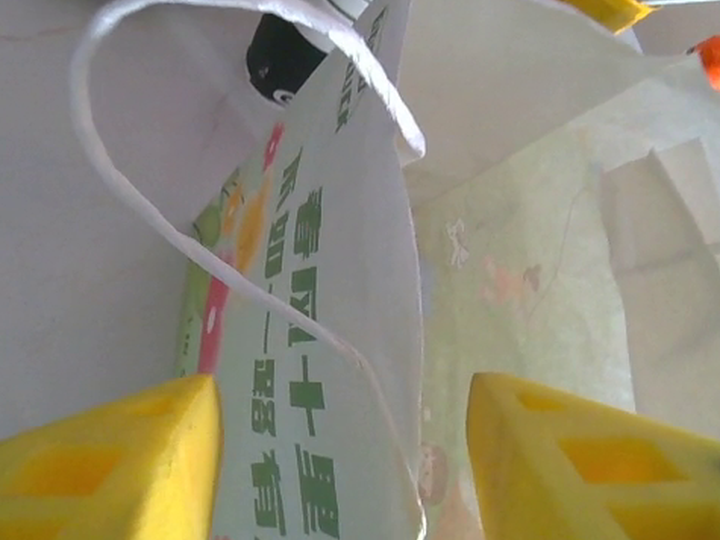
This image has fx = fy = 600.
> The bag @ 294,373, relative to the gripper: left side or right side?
Left.
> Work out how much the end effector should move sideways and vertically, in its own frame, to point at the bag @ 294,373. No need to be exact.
1 cm to the left, then 3 cm down.
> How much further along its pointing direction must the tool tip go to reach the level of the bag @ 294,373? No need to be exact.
4 cm.
